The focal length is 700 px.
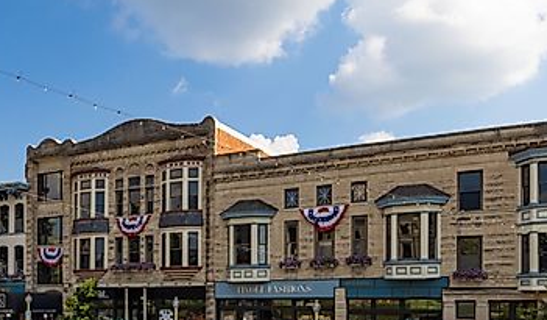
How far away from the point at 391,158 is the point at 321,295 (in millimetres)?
7993

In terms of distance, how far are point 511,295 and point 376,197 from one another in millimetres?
8034

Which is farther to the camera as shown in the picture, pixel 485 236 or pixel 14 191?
pixel 14 191

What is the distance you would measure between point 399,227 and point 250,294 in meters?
9.34

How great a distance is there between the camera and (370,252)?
36.0 m

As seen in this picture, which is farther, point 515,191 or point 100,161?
point 100,161

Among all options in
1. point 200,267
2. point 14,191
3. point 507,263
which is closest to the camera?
point 507,263

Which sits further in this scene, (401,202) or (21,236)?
(21,236)

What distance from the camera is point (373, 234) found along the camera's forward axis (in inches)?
1421

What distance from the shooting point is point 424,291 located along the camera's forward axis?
114ft

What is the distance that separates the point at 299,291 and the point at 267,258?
2691 millimetres

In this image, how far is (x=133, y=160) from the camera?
4383 centimetres

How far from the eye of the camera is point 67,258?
44.7m

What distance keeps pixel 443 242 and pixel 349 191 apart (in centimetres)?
555

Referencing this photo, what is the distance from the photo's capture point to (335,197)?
123 ft

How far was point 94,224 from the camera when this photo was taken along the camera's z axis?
44200 mm

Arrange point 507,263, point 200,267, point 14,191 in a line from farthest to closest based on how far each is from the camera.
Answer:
1. point 14,191
2. point 200,267
3. point 507,263

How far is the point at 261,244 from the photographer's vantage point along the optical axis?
39.2 metres

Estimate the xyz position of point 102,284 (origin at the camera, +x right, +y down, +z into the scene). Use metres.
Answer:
(-10.93, 7.94, 43.34)

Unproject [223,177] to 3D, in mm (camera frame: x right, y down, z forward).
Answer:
(-2965, 1058, 40899)

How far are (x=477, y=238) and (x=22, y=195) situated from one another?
30.8m

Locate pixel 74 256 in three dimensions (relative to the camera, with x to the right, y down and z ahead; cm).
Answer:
(-1307, 633, 4458)

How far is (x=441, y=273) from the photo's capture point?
112ft
